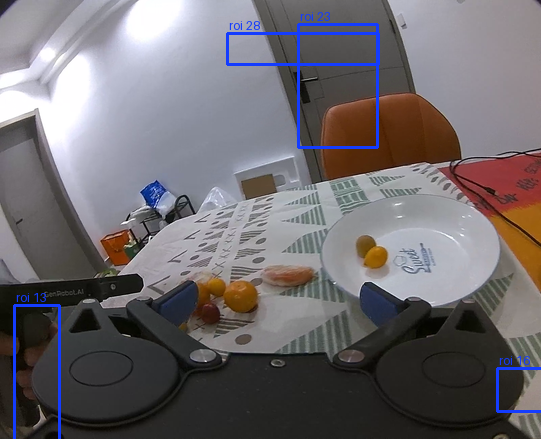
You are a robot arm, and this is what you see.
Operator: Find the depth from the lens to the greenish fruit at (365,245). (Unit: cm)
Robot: That's 29 centimetres.
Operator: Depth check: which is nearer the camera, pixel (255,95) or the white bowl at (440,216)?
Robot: The closer one is the white bowl at (440,216).
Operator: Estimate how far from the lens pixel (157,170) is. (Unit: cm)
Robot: Close to 193 centimetres.
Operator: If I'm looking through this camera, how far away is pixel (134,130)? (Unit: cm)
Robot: 178 centimetres, roughly.
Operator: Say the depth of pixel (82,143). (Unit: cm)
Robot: It's 186 centimetres away.
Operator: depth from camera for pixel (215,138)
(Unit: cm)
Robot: That's 175 centimetres.
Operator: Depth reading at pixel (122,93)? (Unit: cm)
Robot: I'd say 162 centimetres.
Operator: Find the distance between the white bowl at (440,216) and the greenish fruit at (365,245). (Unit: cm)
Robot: I get 11 centimetres.
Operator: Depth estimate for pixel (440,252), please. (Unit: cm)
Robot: Looks like 25 centimetres.
